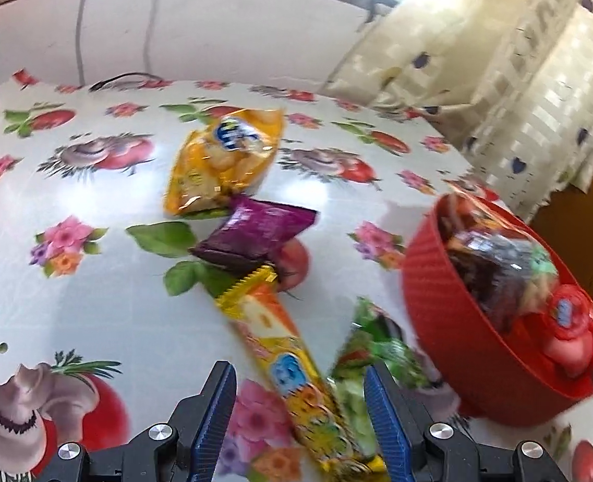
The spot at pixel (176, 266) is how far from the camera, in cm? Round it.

Approximately 19 cm.

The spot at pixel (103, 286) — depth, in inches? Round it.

Approximately 7 in.

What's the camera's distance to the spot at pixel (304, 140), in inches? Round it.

Approximately 15 in.

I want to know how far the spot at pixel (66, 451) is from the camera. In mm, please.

Approximately 53 mm.

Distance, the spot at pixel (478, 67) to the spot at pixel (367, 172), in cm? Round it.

Approximately 45 cm.

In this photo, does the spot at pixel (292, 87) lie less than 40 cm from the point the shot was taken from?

No.

